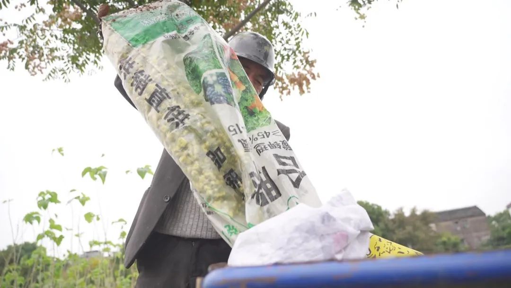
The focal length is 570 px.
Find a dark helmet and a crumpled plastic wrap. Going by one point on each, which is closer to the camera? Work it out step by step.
Dark helmet: pixel (256, 52), depth ≈ 238.6 cm
Crumpled plastic wrap: pixel (306, 235), depth ≈ 125.6 cm
Compare the depths: 125.6 < 238.6
Closer to the camera: crumpled plastic wrap
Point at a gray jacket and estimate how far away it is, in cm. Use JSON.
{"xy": [155, 195], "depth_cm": 195.5}
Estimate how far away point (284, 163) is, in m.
1.63
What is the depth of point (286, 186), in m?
1.58
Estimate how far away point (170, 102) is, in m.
1.65
